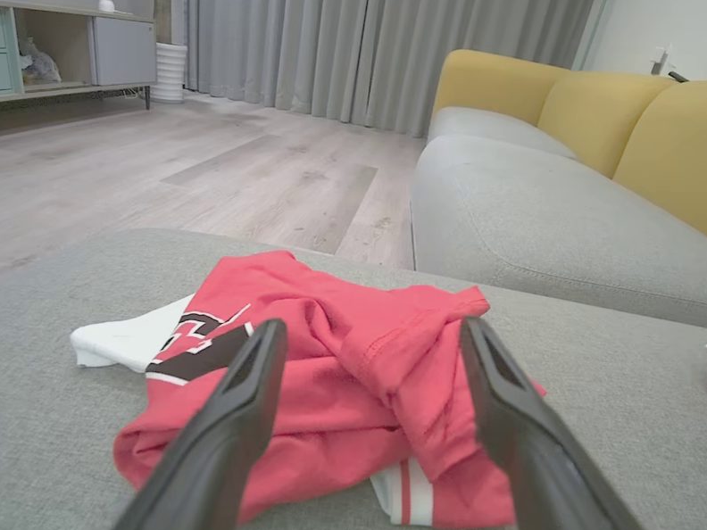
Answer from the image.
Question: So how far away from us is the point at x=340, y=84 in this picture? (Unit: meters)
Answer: 3.56

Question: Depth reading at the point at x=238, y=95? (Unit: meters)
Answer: 3.69

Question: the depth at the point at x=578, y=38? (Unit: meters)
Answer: 3.22

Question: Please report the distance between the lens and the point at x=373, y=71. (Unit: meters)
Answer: 3.50

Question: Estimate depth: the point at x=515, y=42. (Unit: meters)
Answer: 3.29

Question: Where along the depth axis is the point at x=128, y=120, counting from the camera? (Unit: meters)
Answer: 2.42

